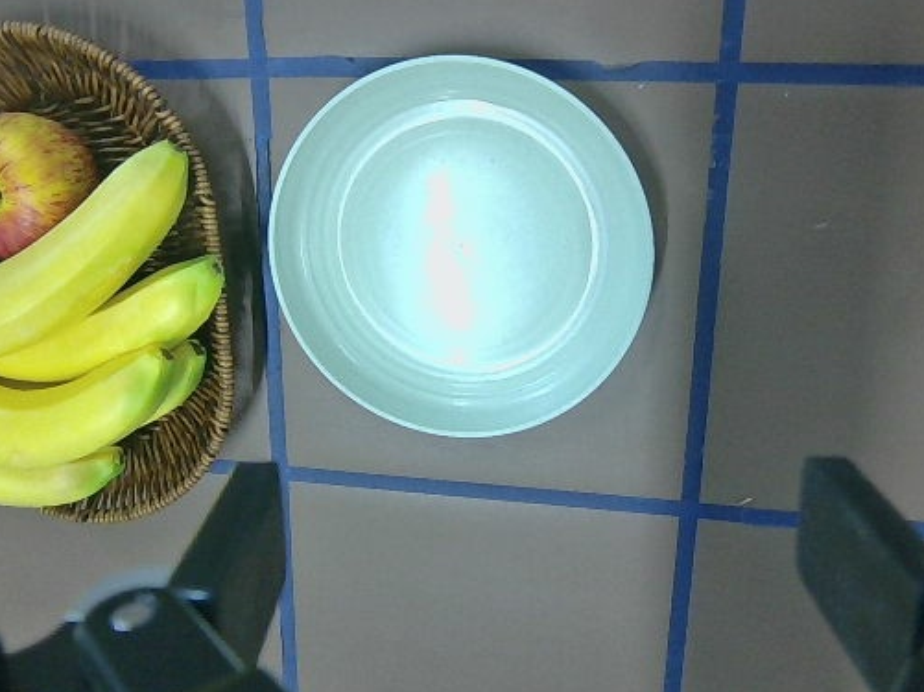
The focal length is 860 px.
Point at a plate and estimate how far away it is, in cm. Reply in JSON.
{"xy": [460, 242], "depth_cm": 45.2}
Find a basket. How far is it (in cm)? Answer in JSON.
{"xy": [6, 67], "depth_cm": 45.0}
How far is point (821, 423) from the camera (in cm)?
45.4
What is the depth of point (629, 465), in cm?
47.8
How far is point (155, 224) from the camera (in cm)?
41.6
